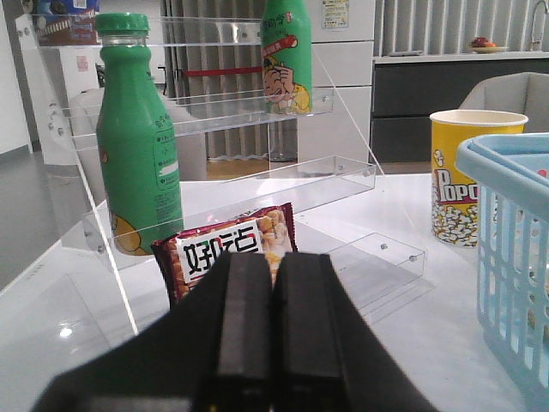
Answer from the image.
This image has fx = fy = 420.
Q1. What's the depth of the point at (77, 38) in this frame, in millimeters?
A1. Depth: 446 mm.

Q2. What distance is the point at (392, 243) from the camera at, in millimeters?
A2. 612 mm, roughly.

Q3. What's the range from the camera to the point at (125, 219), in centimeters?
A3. Approximately 37.2 cm.

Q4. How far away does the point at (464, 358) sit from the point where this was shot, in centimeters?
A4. About 38.7 cm from the camera.

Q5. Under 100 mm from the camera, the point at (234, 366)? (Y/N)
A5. Y

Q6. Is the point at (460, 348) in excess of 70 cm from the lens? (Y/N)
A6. N

